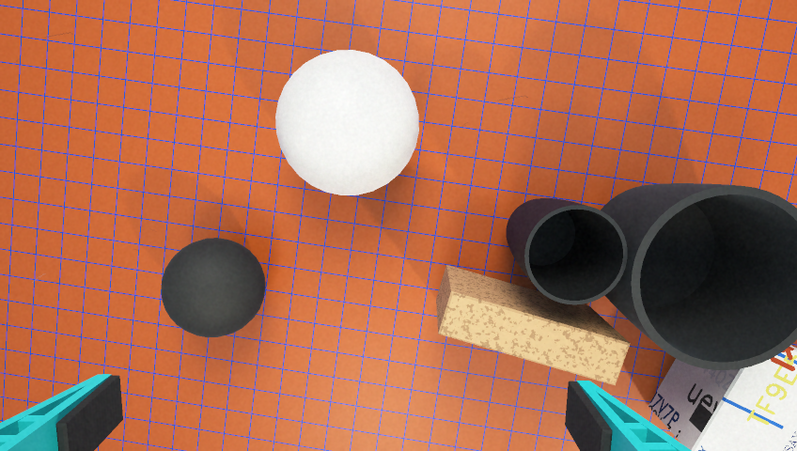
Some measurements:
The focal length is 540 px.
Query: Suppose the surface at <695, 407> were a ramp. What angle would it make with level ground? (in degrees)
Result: 90
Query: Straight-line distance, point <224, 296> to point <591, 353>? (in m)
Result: 0.14
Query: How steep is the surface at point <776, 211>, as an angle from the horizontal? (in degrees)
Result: 89
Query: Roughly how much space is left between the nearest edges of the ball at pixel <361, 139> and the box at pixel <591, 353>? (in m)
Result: 0.05
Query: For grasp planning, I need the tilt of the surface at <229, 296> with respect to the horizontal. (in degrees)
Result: 37
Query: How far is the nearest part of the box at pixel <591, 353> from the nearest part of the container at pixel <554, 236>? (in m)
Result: 0.01
